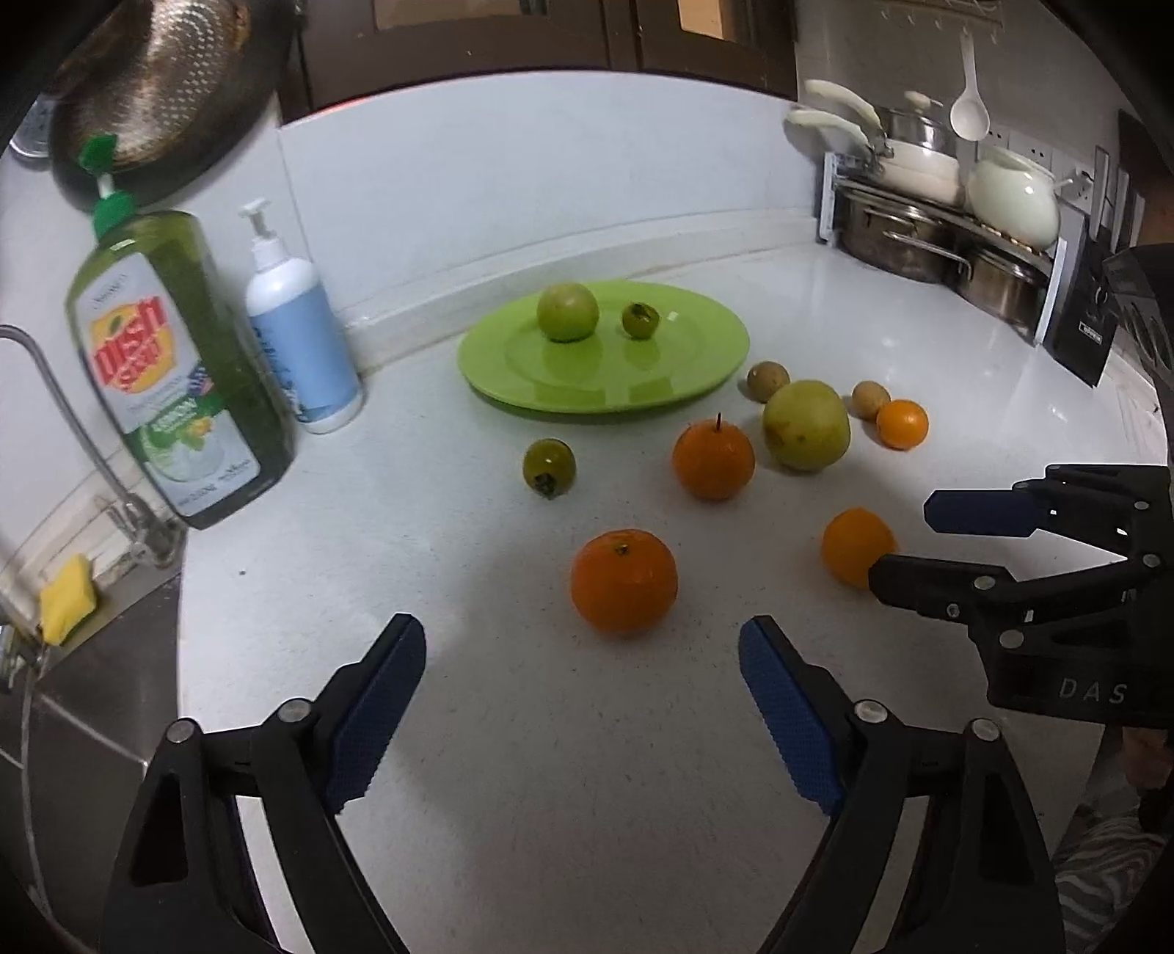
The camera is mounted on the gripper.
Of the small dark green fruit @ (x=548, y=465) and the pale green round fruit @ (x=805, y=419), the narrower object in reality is the small dark green fruit.
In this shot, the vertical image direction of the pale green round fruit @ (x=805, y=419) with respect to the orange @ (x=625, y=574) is up.
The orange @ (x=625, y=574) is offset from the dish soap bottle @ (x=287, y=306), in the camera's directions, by 212 millimetres right, 156 millimetres down and 75 millimetres back.
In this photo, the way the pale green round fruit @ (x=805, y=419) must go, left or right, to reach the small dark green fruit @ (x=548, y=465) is left.
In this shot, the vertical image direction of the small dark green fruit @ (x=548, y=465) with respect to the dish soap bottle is down.
